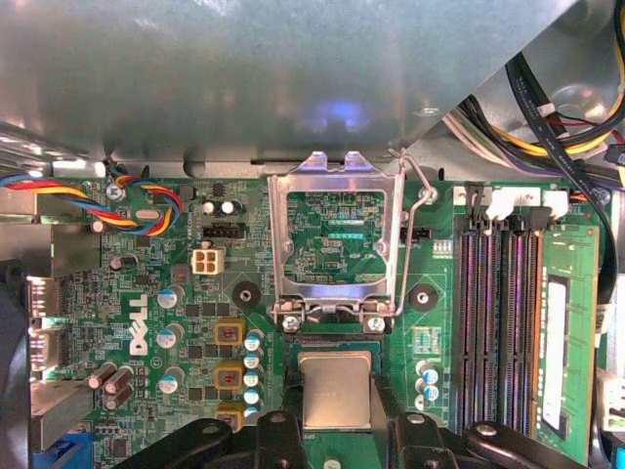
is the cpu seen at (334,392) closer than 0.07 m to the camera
no

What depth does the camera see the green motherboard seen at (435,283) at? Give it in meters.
about 0.163 m

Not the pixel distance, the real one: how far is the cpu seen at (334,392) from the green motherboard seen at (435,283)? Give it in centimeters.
about 6.1 cm

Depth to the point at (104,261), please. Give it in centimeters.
about 16.3 cm

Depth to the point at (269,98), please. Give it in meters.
about 0.086 m

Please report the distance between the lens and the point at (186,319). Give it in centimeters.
about 16.4 cm

